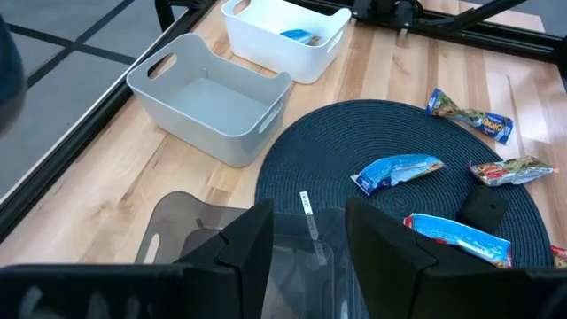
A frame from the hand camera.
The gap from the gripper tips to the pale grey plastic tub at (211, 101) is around 39.5 centimeters.
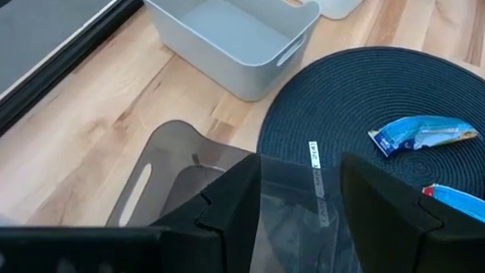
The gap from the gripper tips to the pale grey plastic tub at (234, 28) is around 38.5 centimeters.
